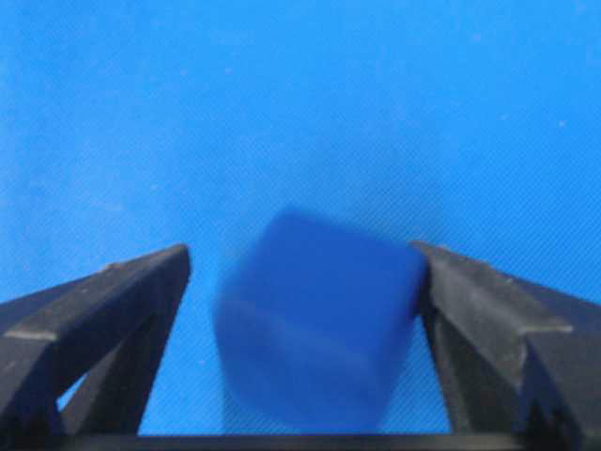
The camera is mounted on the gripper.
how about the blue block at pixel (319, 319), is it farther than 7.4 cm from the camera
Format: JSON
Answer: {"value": true}
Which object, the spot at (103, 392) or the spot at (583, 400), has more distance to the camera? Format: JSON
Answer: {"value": "spot at (103, 392)"}
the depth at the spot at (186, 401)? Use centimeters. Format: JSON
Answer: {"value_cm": 17.9}
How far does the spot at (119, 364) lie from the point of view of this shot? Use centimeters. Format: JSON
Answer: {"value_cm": 12.5}
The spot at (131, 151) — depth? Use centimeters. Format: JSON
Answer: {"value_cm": 19.6}
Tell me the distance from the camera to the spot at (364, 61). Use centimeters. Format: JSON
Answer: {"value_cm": 20.3}
